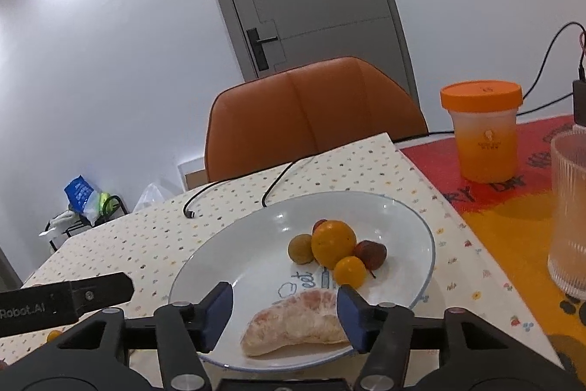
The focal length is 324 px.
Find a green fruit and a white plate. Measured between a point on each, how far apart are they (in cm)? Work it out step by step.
Green fruit: at (301, 248), depth ≈ 27.6 cm
White plate: at (231, 269), depth ≈ 29.2 cm
Offset in the image plane ≈ 6.7 cm
Depth offset = 29.2 − 27.6 = 1.6 cm
Total distance = √(offset in the image plane² + depth offset²) = √(6.7² + 1.6²) = 6.9 cm
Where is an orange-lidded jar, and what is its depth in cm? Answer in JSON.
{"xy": [484, 135], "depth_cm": 29.2}
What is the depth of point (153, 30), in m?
1.449
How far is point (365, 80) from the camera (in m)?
0.650
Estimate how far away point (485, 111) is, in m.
0.272
